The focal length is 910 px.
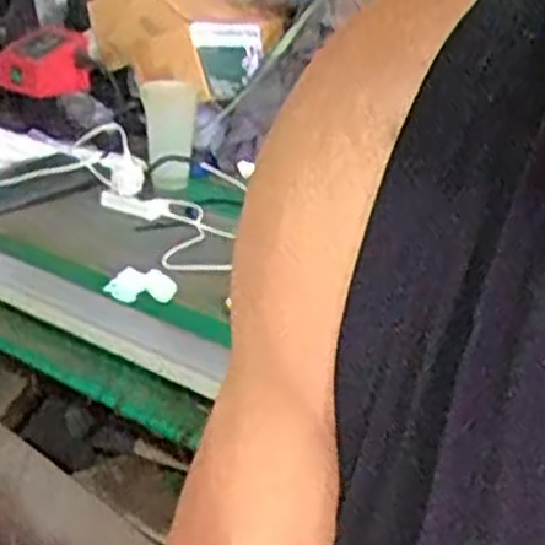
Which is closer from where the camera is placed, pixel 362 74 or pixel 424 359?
pixel 424 359

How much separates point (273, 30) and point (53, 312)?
0.904m

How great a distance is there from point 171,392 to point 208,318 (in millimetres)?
98

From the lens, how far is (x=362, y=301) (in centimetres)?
22.6

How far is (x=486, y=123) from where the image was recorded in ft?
0.690

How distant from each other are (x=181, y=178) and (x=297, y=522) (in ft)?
4.283

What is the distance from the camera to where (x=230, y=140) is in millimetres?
1680

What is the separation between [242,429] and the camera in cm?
29.4

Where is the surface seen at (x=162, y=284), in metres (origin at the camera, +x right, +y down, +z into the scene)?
(-0.138, 0.014, 1.170)

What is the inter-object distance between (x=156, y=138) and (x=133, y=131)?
0.144m

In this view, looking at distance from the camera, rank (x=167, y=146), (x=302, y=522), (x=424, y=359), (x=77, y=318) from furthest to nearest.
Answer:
(x=167, y=146) → (x=77, y=318) → (x=302, y=522) → (x=424, y=359)

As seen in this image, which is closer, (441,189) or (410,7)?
(441,189)

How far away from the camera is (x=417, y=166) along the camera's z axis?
8.58 inches

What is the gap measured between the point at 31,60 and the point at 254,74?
0.406 m

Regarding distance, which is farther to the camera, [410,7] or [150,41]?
[150,41]

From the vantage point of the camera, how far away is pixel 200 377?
42.16 inches

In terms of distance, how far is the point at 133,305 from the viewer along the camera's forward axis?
3.715 ft

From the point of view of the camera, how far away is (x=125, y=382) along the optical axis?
108.8 cm

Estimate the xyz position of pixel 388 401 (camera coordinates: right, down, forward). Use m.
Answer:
(0.028, 0.031, 0.221)

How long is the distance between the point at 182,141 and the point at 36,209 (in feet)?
0.980

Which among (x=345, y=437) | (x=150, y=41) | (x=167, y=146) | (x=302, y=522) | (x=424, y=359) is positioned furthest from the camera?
(x=150, y=41)

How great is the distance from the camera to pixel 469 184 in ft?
0.682

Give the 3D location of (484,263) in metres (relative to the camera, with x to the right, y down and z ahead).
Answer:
(0.048, -0.002, 0.202)
